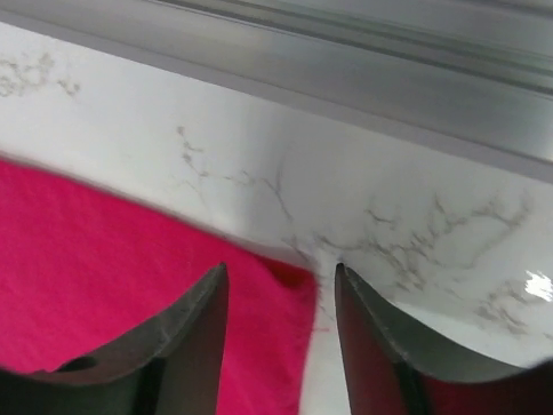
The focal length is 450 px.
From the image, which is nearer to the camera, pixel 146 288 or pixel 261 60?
pixel 261 60

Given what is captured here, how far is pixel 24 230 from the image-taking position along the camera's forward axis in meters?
0.231

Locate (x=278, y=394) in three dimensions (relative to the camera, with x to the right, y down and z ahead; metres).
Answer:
(0.001, 0.080, 0.187)

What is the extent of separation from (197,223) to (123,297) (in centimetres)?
6.7

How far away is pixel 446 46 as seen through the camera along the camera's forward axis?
122 millimetres

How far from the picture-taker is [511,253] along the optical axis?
12.1 centimetres

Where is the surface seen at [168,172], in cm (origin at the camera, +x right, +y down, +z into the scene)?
(-4.1, -1.3, 17.1)

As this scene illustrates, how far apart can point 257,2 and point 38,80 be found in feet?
0.339

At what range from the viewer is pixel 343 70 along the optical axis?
0.446ft

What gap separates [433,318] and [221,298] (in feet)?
0.222

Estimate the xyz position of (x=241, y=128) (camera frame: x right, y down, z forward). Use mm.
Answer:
(-11, -26, 148)

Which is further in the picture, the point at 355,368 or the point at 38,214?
the point at 38,214

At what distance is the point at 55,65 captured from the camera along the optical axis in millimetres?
179

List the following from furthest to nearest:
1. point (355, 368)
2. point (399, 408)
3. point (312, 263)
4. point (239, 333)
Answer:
point (239, 333) → point (312, 263) → point (355, 368) → point (399, 408)

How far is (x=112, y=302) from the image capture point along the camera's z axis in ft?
0.716

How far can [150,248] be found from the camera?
0.190 meters

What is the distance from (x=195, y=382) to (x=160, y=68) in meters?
0.108

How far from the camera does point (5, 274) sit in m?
0.259

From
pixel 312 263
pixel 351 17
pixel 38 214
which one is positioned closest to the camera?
pixel 351 17

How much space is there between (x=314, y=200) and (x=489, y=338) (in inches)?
2.71

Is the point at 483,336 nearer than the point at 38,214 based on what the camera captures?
Yes

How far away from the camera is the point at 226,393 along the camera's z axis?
203 millimetres

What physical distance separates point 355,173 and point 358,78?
29 millimetres
